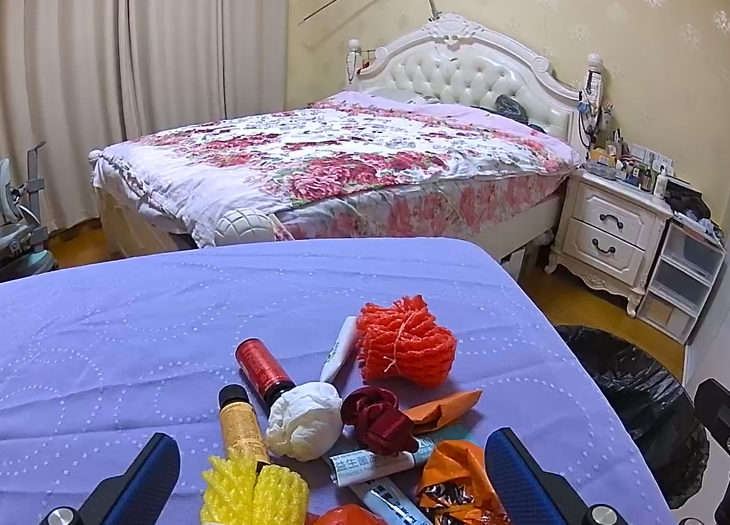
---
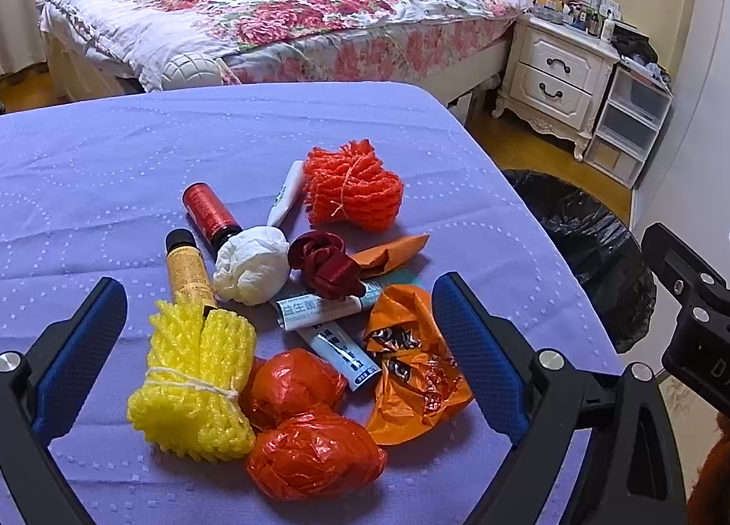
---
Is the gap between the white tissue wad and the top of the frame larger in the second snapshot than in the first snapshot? no
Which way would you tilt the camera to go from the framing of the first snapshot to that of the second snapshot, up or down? down
